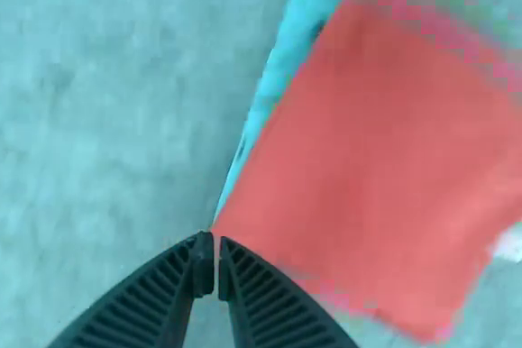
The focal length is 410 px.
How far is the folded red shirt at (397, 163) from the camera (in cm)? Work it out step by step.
Real size ≈ 15.7 cm
Edges: (319, 293), (462, 57)
Apparent size = √((462 − 319)² + (293 − 57)²) = 276 px
Distance = focal length × real size ÷ apparent size = 410 × 15.7 ÷ 276 = 23.3 cm
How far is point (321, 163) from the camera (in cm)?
22.7
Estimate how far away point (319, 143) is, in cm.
22.6
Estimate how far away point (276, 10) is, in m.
0.237
